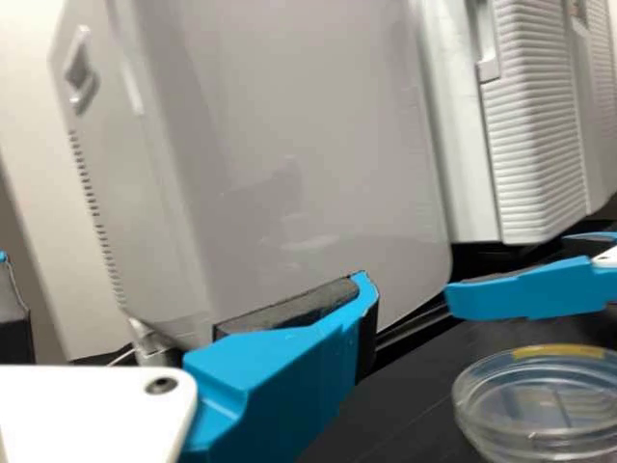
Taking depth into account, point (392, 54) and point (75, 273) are 0.63 m apart.
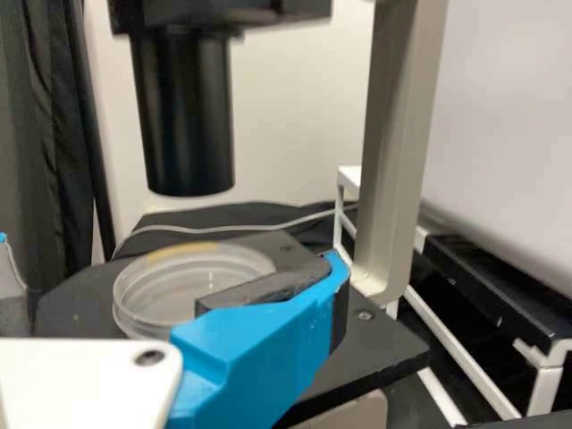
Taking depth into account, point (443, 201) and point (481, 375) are 0.15 m apart.
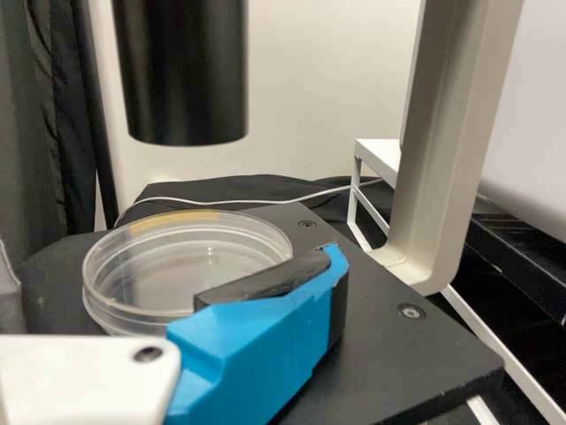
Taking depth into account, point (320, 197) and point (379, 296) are 0.51 m apart.
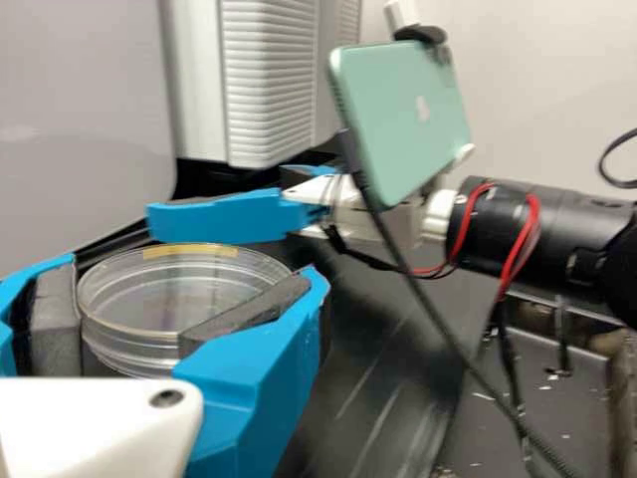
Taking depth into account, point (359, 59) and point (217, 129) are 0.27 m apart.
